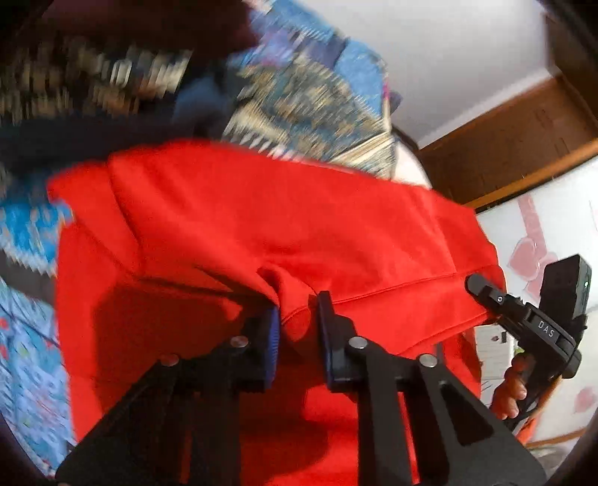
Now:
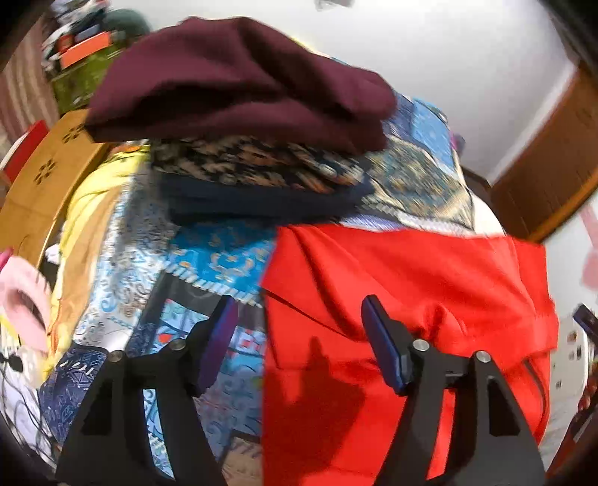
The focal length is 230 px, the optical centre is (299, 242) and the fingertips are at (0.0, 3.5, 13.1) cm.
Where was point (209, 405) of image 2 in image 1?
[44, 408]
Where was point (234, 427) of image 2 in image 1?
[66, 438]
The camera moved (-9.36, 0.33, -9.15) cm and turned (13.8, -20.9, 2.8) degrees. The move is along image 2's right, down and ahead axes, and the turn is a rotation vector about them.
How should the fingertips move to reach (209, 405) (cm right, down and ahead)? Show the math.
Same point in image 1: (44, 408)
Lens distortion: too large to triangulate
Depth ≈ 17.9 cm
Right of the camera ≈ -9.3 cm
Down from the camera ≈ 16.7 cm
Offset = (right, down, depth) - fingertips = (-9.3, 16.7, 17.9) - (0.0, 3.5, 13.1) = (-9.3, 13.2, 4.8) cm
Between the fingers? no
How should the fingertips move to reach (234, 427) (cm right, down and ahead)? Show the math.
Same point in image 1: (66, 438)
Lens distortion: too large to triangulate
Depth ≈ 16.6 cm
Right of the camera ≈ -6.4 cm
Down from the camera ≈ 18.3 cm
Offset = (right, down, depth) - fingertips = (-6.4, 18.3, 16.6) - (0.0, 3.5, 13.1) = (-6.4, 14.8, 3.5) cm
Between the fingers? no
